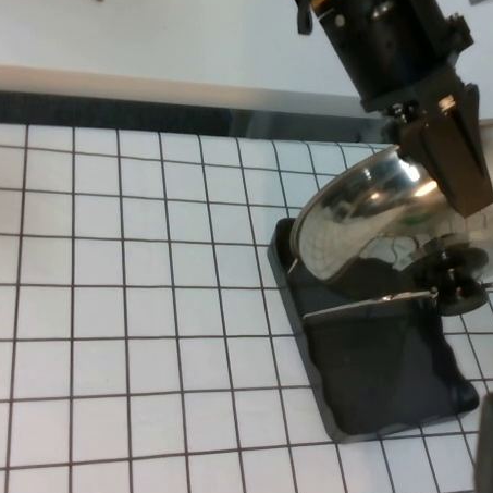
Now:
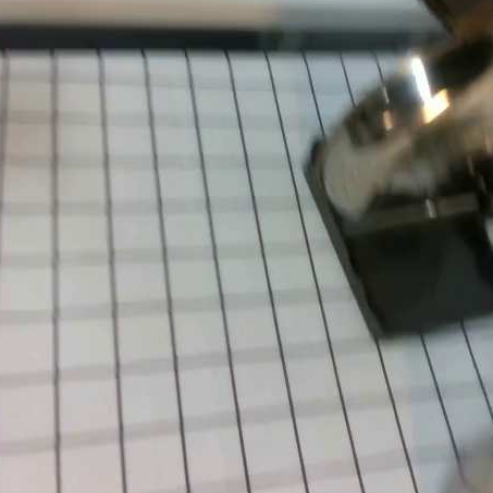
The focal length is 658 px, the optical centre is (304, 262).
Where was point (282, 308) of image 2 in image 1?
[241, 395]
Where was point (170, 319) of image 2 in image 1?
[127, 401]
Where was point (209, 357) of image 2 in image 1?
[164, 445]
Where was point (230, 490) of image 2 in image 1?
out of view
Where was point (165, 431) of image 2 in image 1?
out of view
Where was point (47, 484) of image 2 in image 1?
out of view
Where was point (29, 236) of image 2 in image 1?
out of view
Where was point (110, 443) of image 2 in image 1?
out of view
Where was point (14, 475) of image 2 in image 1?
out of view
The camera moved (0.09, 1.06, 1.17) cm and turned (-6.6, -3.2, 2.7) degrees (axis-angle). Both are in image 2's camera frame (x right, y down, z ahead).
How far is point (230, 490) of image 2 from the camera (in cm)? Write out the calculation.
Same point in image 1: out of view, so can't triangulate
Depth by eye: about 45.9 cm
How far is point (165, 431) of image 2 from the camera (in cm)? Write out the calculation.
Same point in image 1: out of view, so can't triangulate
Depth by eye: about 47.0 cm
